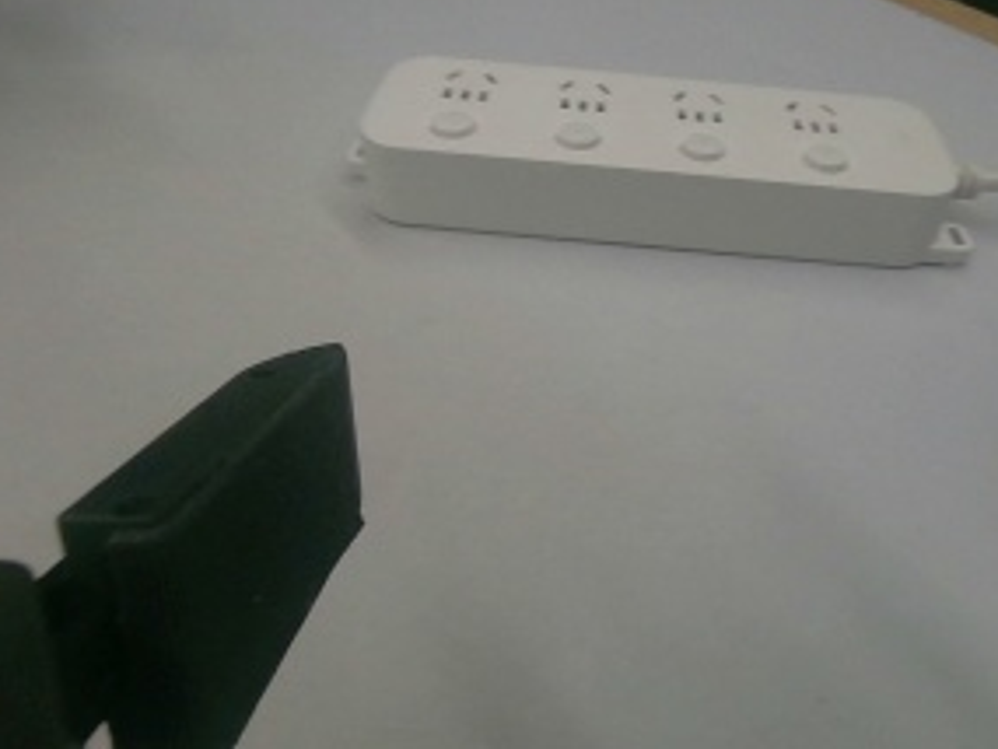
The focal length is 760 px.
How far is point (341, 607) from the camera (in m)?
0.166
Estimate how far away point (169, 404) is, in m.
0.202
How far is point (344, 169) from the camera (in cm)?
28.7
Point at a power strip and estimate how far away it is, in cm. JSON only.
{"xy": [520, 148], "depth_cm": 24.8}
